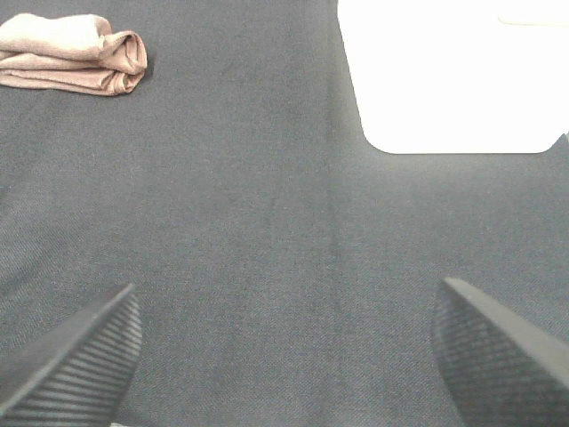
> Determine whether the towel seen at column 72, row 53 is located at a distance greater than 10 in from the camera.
yes
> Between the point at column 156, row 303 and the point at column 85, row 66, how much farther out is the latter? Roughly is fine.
6 in
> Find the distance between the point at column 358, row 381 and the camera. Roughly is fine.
13 in
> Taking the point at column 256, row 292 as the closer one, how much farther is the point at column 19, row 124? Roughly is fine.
4 in
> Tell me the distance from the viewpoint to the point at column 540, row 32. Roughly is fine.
15 in
